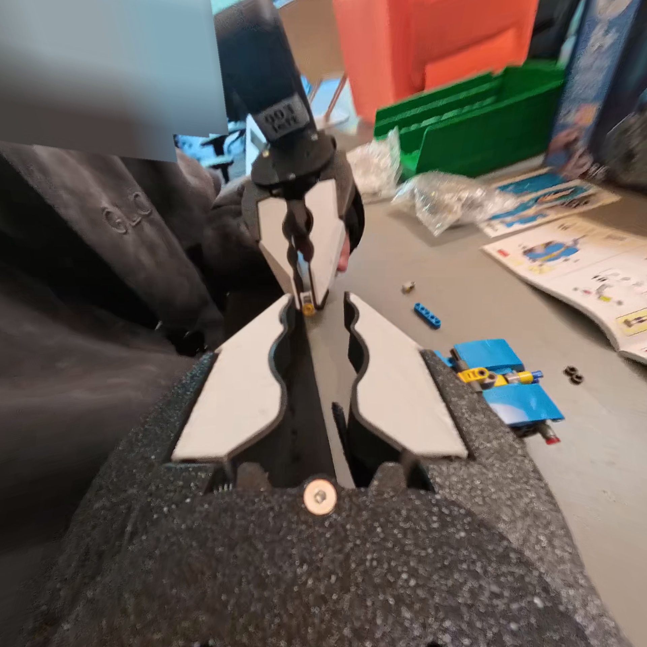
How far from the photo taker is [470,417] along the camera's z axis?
0.233 ft

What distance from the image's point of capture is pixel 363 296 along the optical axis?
13.74 inches

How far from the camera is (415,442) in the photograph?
0.065 metres

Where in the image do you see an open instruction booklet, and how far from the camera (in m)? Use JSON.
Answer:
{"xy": [577, 280], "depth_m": 0.274}

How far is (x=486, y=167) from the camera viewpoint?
47.8 cm

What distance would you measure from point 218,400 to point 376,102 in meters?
0.867

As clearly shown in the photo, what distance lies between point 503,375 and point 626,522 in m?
0.104

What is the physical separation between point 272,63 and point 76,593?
0.245 meters

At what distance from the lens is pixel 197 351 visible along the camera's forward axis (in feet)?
1.086

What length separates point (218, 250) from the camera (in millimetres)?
378

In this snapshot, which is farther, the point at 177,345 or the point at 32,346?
the point at 177,345

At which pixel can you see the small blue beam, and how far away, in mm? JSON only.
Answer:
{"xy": [427, 316], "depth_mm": 294}

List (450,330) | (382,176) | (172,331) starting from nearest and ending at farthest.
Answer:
(450,330), (172,331), (382,176)

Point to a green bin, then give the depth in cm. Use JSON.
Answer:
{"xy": [472, 126], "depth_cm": 41.5}

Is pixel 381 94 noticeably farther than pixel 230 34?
Yes

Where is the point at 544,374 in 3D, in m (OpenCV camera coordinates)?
(0.190, 0.044, 0.233)

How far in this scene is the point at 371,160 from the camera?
0.498 meters

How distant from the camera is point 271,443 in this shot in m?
0.070

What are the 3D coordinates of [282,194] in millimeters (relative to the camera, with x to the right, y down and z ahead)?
(-33, -106, 222)

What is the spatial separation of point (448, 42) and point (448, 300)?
21.53 inches
